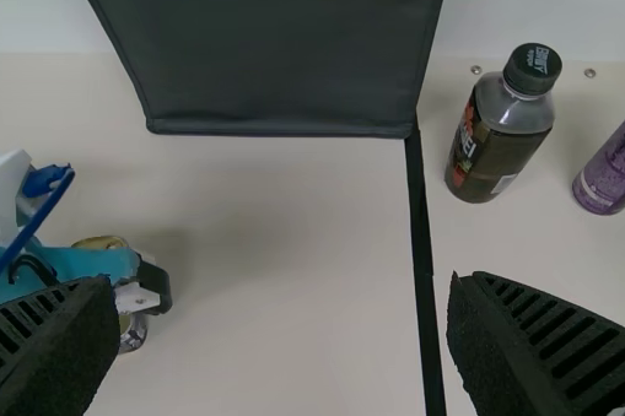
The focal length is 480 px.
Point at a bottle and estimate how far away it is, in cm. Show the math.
Position in the image: (506, 122)
Edges: (465, 107), (543, 138)
Span in pixels = sqrt((543 - 465)^2 + (138 - 107)^2) = 84 px
Actual span ≈ 7.2 cm
Distance = focal length * actual span / span in pixels = 480 * 7.2 / 84 = 41.1 cm
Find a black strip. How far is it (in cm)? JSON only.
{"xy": [416, 183], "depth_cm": 52.2}
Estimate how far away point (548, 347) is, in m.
0.085
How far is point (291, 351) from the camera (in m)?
0.440
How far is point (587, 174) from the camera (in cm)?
49.6
